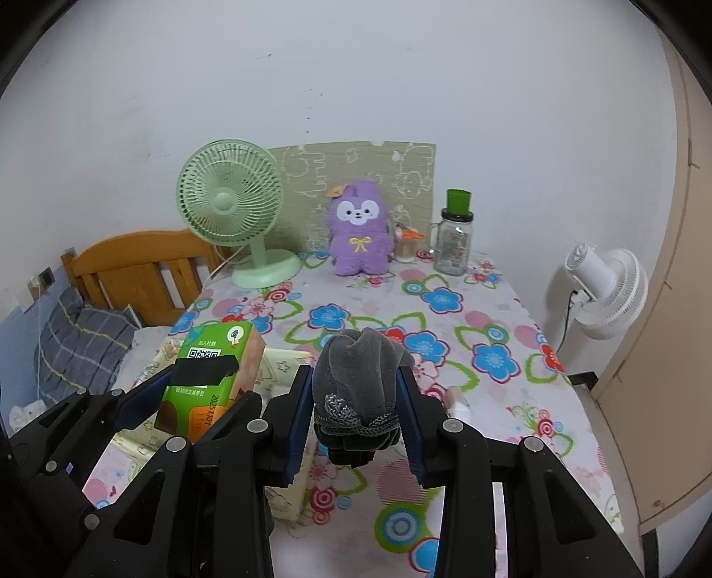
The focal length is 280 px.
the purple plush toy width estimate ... 12.3cm
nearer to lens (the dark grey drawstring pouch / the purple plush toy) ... The dark grey drawstring pouch
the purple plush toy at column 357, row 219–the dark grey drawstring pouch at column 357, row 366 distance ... 51.2cm
